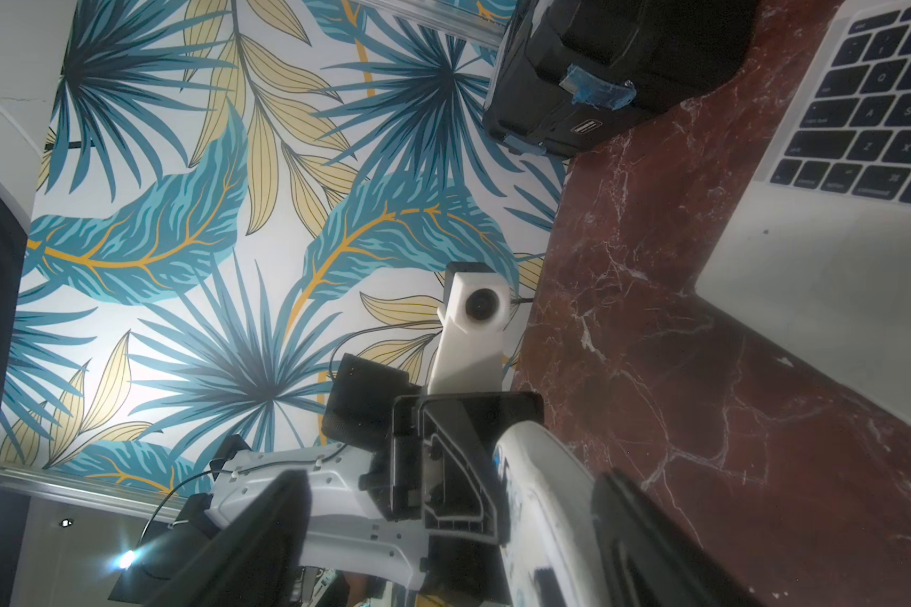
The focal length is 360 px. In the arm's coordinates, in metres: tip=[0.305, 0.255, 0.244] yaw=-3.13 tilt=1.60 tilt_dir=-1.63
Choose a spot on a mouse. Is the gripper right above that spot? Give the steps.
Mouse: at (543, 494)
Spot straight below the gripper: (577, 520)
Error right in the picture: about -0.008 m
Error up in the picture: about 0.013 m
Picture right, in the arm's axes = (cos(yaw), sin(yaw)) = (cos(-3.13), sin(-3.13)) = (-1.000, -0.012)
Picture up, in the arm's axes = (-sin(yaw), cos(yaw)) = (0.012, -1.000)
Move = error right * picture right + error up * picture up = -0.008 * (-1.000, -0.012) + 0.013 * (0.012, -1.000) = (0.008, -0.013) m
Goal = tip + move = (0.305, 0.255) + (0.008, -0.013) = (0.313, 0.242) m
Distance to move = sqrt(0.008^2 + (-0.013)^2) = 0.015 m
Lined up (within 0.02 m)? 0.015 < 0.02, so yes
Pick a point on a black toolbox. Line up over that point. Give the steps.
Black toolbox: at (625, 39)
Spot straight below the gripper: (577, 520)
Error right in the picture: about 0.191 m
Error up in the picture: about 0.306 m
Picture right, in the arm's axes = (cos(yaw), sin(yaw)) = (cos(-3.13), sin(-3.13)) = (-1.000, -0.012)
Picture up, in the arm's axes = (-sin(yaw), cos(yaw)) = (0.012, -1.000)
Move = error right * picture right + error up * picture up = 0.191 * (-1.000, -0.012) + 0.306 * (0.012, -1.000) = (-0.187, -0.308) m
Goal = tip + move = (0.305, 0.255) + (-0.187, -0.308) = (0.118, -0.053) m
Distance to move = sqrt((-0.187)^2 + (-0.308)^2) = 0.360 m
Lined up to begin with (within 0.02 m)? 0.360 >= 0.02, so no
